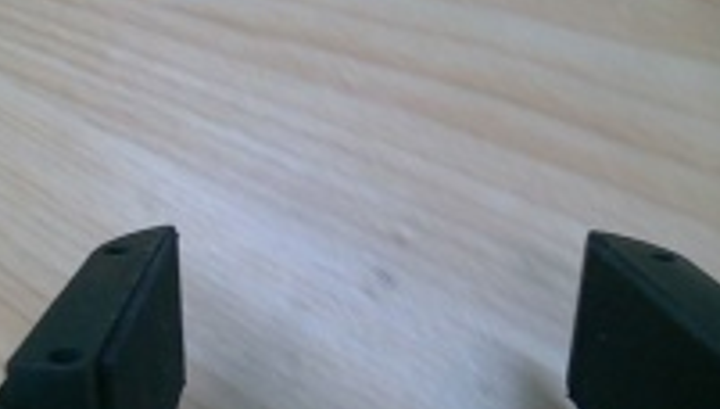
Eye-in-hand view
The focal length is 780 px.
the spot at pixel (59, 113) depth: 14 centimeters.
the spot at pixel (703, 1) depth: 16 centimeters.
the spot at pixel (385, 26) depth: 15 centimeters.
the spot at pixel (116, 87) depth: 14 centimeters.
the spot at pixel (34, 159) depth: 13 centimeters.
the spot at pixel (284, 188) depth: 13 centimeters.
